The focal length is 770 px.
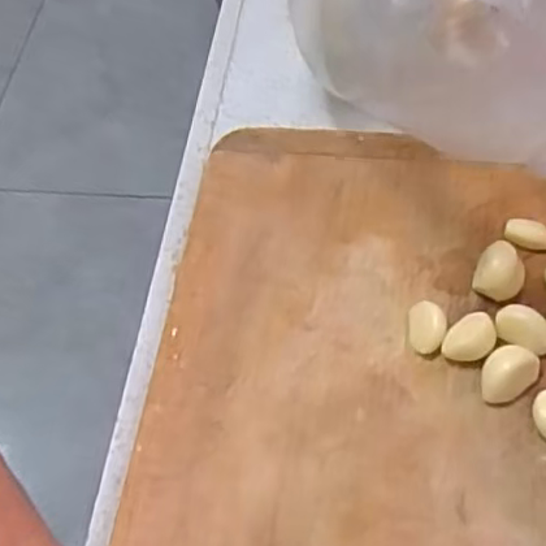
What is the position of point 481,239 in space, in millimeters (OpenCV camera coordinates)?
(109, -17, 397)

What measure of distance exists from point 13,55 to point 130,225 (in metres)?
0.51

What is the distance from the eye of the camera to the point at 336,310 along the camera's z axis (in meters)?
0.40

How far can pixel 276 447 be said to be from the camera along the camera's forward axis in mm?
376

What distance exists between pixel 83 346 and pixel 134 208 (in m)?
0.26

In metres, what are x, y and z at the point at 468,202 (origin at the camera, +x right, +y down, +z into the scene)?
(0.104, -0.038, 0.405)

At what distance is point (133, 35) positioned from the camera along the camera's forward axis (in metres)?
1.56

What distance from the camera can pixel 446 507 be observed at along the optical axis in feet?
1.15

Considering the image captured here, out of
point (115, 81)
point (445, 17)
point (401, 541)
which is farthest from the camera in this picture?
point (115, 81)

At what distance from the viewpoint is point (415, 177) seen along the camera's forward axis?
16.68 inches

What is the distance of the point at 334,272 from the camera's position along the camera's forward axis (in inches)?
16.15

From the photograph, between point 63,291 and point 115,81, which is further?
point 115,81

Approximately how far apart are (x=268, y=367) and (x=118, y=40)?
4.331 ft

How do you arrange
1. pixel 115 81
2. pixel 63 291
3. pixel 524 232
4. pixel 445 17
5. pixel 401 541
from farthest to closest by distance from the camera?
pixel 115 81, pixel 63 291, pixel 445 17, pixel 524 232, pixel 401 541

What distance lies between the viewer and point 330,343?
0.39 metres

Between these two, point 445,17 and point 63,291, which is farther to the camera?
point 63,291

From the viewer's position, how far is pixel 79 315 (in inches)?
52.85

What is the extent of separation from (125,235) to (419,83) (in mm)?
1000

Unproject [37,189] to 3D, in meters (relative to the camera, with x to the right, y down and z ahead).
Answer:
(-0.441, -0.160, 1.477)

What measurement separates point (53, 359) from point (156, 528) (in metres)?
1.00

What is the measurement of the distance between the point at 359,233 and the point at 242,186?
72 mm

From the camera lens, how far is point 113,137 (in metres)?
1.48

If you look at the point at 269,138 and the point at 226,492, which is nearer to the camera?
the point at 226,492
